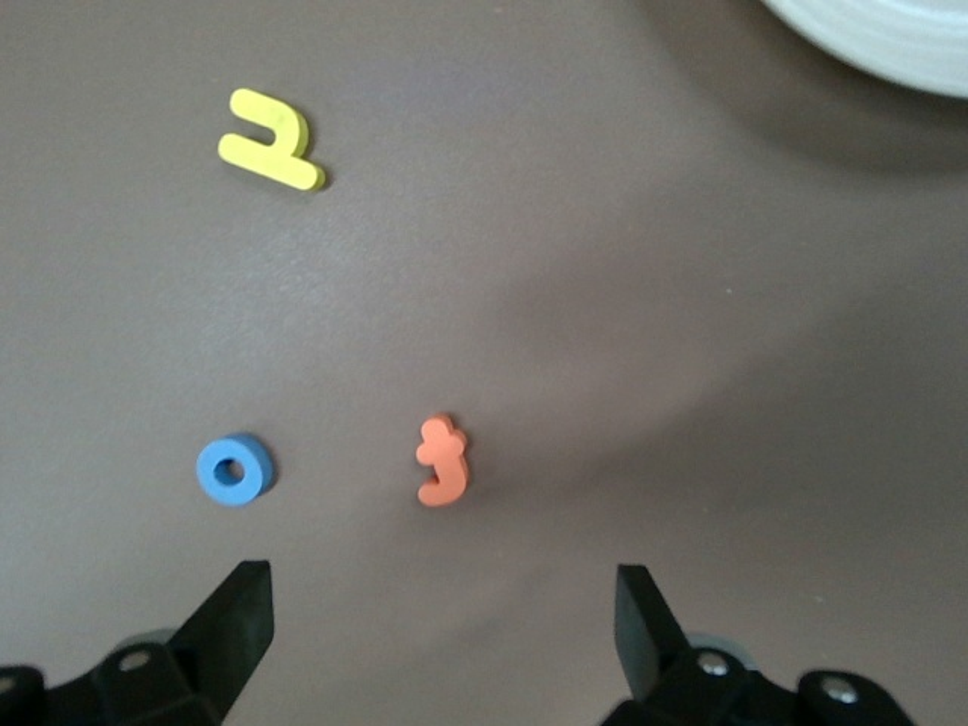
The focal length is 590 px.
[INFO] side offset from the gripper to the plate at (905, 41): right by 12cm
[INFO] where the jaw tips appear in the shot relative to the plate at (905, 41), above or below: below
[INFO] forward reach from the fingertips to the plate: 1cm
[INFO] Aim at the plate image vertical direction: up
